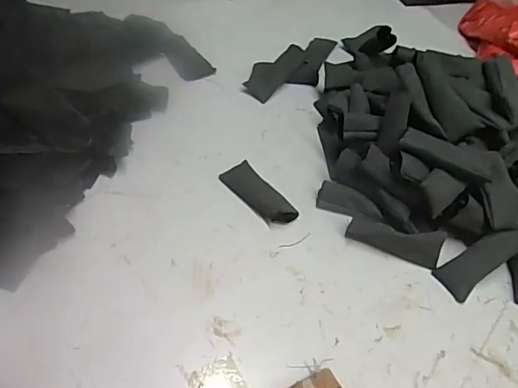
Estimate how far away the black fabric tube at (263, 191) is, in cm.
55.8
